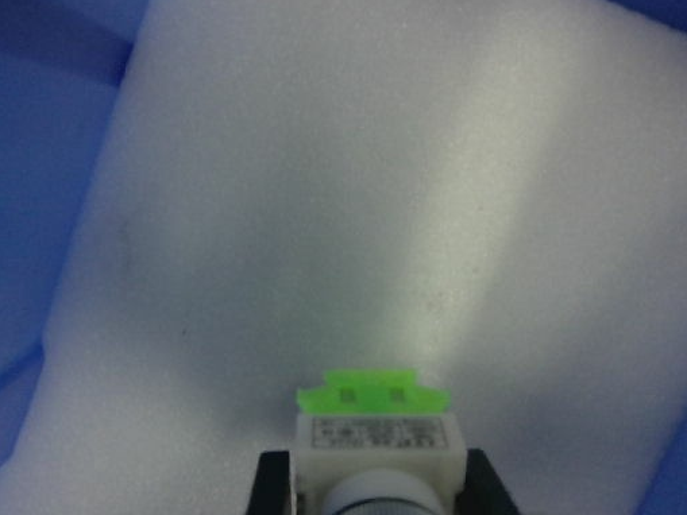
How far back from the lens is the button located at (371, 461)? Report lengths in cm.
13.9 cm

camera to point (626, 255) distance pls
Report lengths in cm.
19.9 cm

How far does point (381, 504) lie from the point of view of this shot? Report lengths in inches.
4.9 in

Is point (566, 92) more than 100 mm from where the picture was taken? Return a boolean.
True

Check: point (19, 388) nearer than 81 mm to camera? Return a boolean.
False

